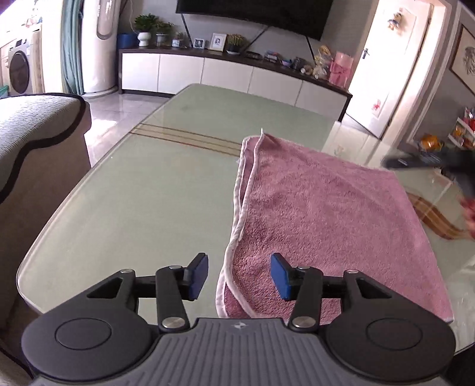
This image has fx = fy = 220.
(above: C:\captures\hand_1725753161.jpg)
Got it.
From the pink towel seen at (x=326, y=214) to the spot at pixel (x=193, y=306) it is 218 millimeters.
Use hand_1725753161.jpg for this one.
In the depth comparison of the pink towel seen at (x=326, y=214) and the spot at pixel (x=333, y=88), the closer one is the pink towel seen at (x=326, y=214).
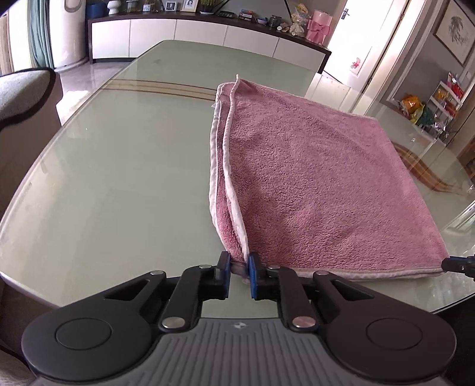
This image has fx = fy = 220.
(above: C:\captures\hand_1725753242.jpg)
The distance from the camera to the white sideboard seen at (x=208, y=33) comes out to 1244 millimeters.
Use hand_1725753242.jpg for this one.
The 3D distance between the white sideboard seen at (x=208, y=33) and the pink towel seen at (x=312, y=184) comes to 1587 millimeters.
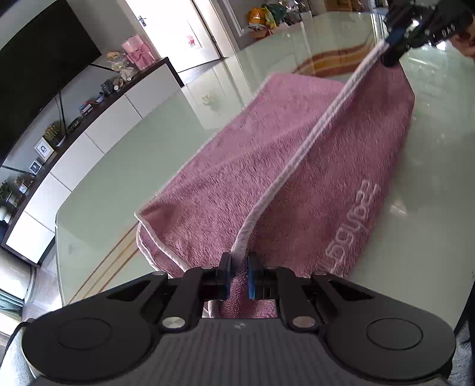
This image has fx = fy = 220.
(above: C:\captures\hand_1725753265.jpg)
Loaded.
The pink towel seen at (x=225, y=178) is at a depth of 257 millimeters.
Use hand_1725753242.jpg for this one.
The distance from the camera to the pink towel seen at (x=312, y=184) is 250 millimeters.
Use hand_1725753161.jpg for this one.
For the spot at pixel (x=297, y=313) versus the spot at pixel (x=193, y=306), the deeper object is the spot at pixel (x=193, y=306).
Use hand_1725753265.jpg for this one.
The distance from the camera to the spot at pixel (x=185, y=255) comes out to 219 millimeters.
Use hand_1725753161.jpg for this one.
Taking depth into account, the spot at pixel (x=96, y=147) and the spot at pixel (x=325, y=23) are 1853 millimeters apart.
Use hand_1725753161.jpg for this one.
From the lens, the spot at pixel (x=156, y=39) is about 1499 millimeters away.
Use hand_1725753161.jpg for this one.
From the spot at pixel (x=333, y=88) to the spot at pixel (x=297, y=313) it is 1776 millimeters.
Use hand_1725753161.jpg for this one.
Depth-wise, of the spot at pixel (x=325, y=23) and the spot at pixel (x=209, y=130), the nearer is the spot at pixel (x=209, y=130).
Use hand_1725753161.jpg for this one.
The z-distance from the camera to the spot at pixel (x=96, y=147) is 1108 millimeters.
